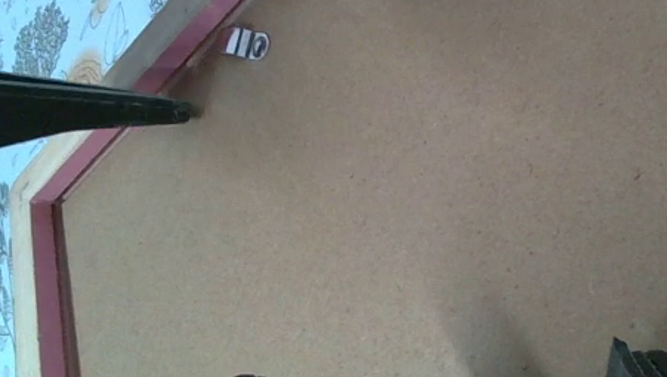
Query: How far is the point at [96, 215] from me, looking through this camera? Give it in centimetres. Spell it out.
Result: Twenty-two centimetres.
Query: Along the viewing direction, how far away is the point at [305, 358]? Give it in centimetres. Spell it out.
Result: Fifteen centimetres.
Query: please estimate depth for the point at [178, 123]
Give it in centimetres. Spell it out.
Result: Nineteen centimetres.
